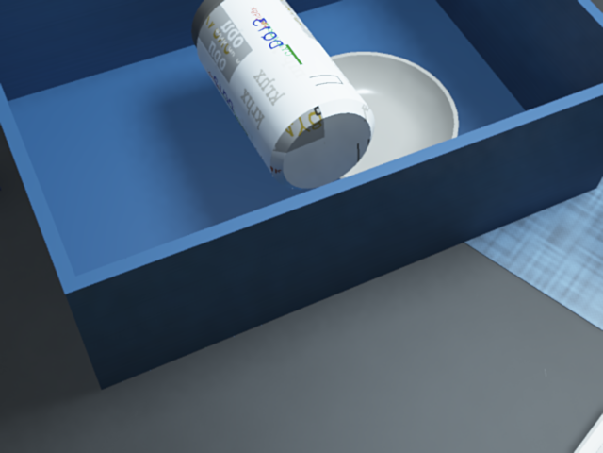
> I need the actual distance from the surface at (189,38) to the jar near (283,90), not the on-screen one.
About 0.182 metres.
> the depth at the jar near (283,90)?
About 0.534 metres.
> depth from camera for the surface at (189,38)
About 0.685 metres.
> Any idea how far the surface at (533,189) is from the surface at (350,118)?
About 0.143 metres.
